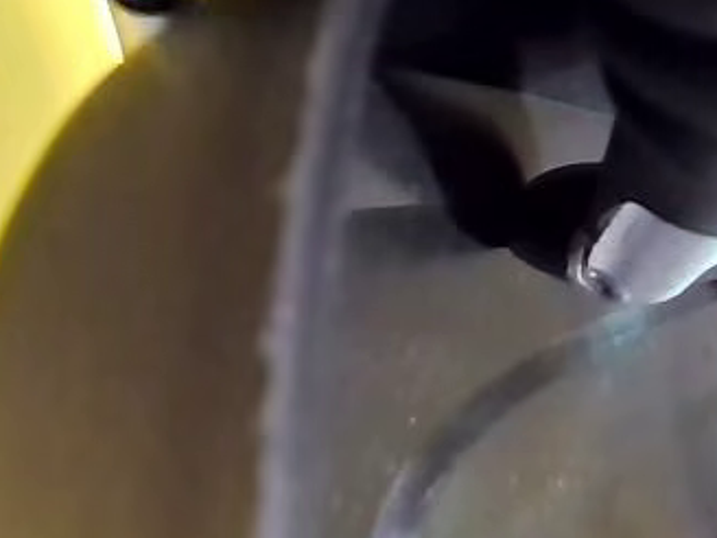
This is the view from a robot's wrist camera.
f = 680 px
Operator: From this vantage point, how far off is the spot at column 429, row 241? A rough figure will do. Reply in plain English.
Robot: The distance from the camera to the spot at column 429, row 241 is 4 in.
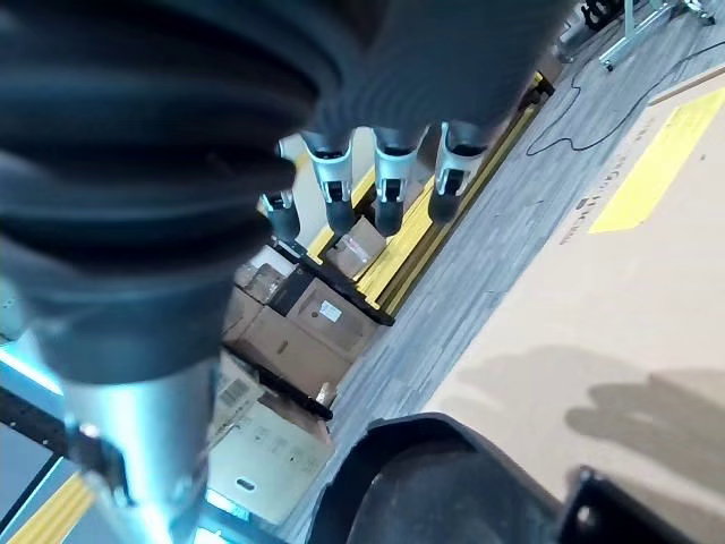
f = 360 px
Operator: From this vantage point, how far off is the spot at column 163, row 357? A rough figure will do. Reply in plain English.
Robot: The distance from the camera to the spot at column 163, row 357 is 3 in.
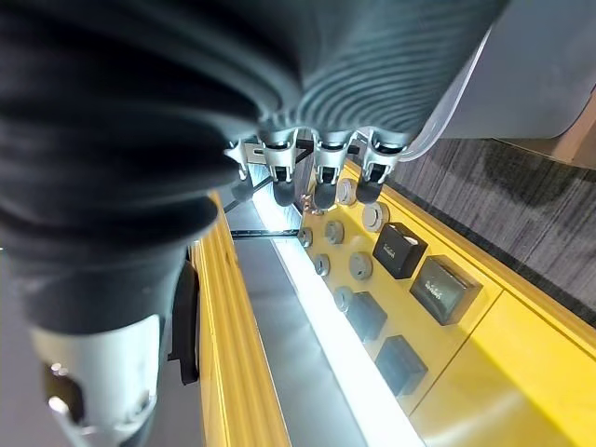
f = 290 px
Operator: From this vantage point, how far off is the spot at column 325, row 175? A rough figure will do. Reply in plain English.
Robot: The distance from the camera to the spot at column 325, row 175 is 7 in.
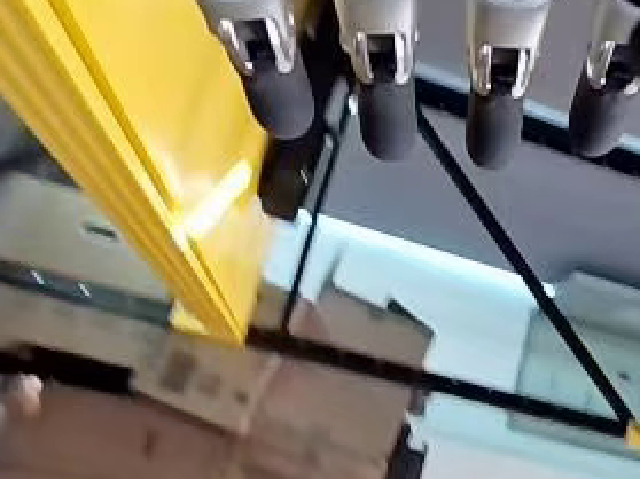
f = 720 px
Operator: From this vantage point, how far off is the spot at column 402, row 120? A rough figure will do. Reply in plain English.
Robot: The distance from the camera to the spot at column 402, row 120 is 8 in.
